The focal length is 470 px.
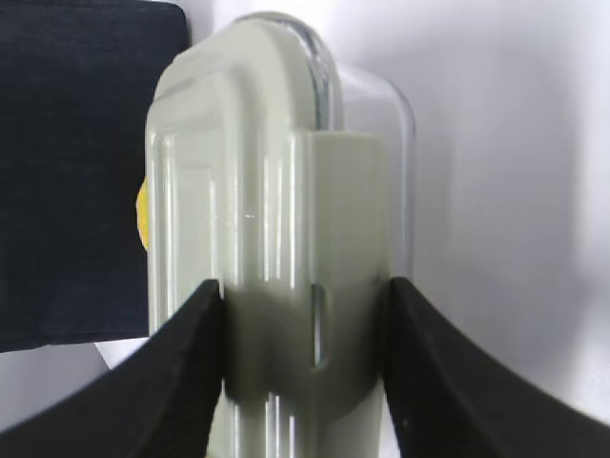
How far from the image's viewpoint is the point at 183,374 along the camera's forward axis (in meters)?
0.079

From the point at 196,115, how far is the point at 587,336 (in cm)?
11.9

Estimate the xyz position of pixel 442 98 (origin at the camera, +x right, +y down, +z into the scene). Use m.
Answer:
(0.045, -0.037, 0.156)

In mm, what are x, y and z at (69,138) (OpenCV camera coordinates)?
(-135, -41, 267)

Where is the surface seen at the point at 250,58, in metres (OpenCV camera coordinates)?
(-0.013, -0.035, 0.109)

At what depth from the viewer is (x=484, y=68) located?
14.3 centimetres

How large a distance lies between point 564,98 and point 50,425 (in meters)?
0.132

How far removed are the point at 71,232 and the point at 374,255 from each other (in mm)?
233

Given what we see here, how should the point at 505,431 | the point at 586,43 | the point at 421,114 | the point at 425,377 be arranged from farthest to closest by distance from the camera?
1. the point at 421,114
2. the point at 586,43
3. the point at 425,377
4. the point at 505,431

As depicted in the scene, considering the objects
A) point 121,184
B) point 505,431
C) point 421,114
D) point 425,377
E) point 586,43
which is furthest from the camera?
point 121,184

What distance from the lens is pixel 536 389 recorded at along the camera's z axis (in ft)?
0.242

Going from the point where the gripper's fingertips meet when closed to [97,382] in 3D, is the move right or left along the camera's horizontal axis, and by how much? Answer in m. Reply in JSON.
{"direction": "left", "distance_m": 0.032}

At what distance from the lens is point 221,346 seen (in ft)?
0.351

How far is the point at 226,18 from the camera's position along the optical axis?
274 mm

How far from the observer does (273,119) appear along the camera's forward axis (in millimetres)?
100

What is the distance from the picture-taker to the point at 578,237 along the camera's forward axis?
0.123 m

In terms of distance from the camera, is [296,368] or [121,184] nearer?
[296,368]

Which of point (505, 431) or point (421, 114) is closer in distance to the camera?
point (505, 431)

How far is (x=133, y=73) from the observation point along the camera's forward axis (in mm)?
281

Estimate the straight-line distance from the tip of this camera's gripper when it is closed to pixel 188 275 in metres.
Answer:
0.039

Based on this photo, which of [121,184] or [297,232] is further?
[121,184]

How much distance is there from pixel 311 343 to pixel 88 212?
0.228 m

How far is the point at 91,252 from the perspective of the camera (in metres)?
0.287

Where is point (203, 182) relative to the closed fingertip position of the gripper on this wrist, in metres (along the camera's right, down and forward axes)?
(-0.027, -0.033, 0.006)

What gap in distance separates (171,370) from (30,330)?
252 mm

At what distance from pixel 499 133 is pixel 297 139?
7.5 centimetres

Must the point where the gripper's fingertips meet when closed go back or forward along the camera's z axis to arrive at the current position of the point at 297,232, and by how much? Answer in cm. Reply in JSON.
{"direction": "back", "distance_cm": 2.7}
